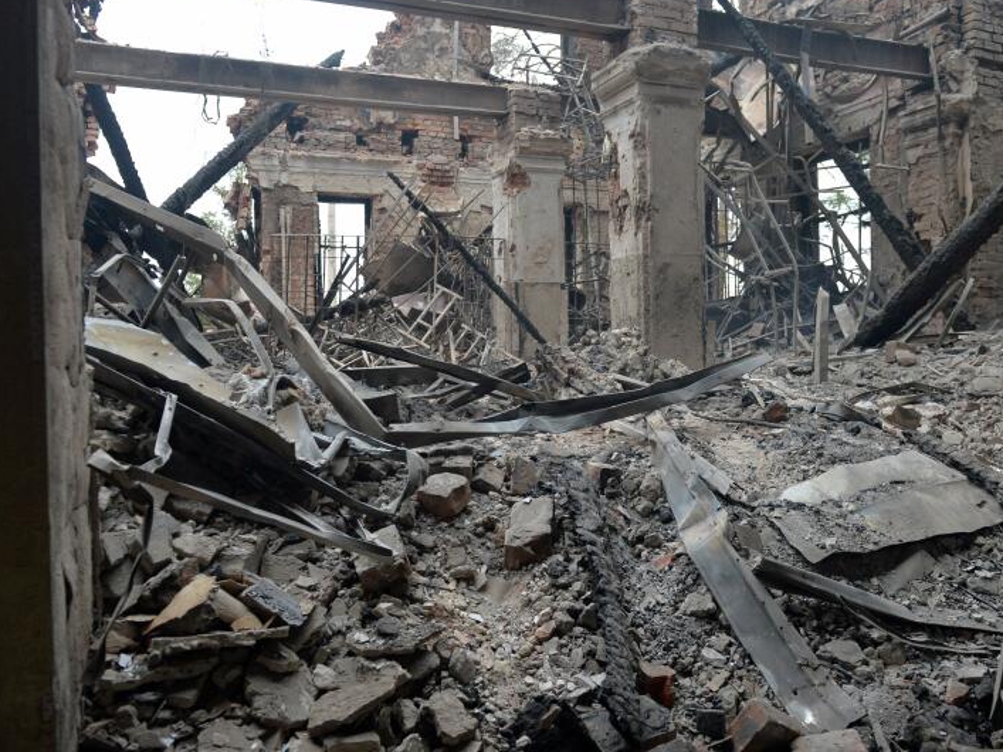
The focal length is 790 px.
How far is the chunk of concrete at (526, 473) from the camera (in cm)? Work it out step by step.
Opposite edges: (521, 456), (521, 496)
Actual span: about 19.7 cm
Span in pixels = 496 - 456 = 40 px
Depth = focal length * actual span / span in pixels = 790 * 19.7 / 40 = 389.1 cm
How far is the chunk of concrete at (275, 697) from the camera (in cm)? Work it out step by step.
Opposite edges: (244, 695), (315, 695)
Actual span: about 19.4 cm
Span in pixels = 315 - 244 = 71 px
Depth = focal length * actual span / span in pixels = 790 * 19.4 / 71 = 215.9 cm
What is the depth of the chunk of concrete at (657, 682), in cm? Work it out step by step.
Opposite edges: (665, 665), (665, 707)
Actual span: about 13.8 cm
Span in pixels = 707 - 665 = 42 px
Depth = focal length * actual span / span in pixels = 790 * 13.8 / 42 = 259.6 cm
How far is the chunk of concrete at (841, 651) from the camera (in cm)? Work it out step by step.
Opposite edges: (819, 647), (864, 659)
Actual span: about 16.5 cm
Span in pixels = sqrt((864 - 819)^2 + (659 - 647)^2) = 47 px
Depth = focal length * actual span / span in pixels = 790 * 16.5 / 47 = 277.3 cm
